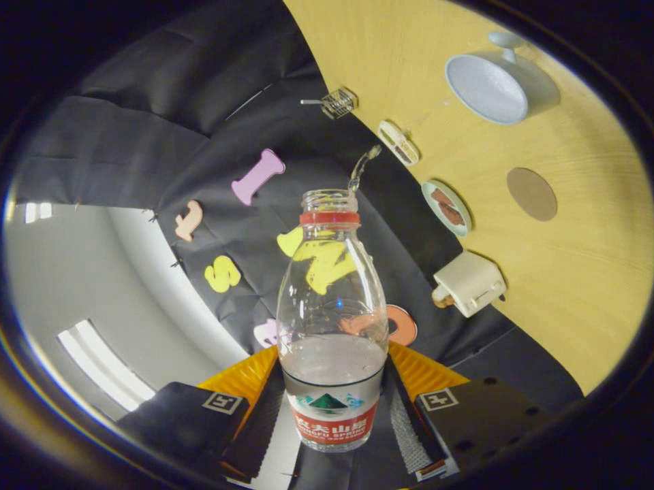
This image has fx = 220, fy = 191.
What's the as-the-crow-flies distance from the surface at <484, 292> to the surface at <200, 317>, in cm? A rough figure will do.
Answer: ~167 cm
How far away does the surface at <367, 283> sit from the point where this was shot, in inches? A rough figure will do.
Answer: ~4 in
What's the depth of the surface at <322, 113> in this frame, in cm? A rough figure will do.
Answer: ~81 cm
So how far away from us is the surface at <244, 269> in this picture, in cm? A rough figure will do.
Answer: ~110 cm
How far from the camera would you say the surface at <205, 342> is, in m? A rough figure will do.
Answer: ~1.40 m
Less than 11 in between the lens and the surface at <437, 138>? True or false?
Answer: false
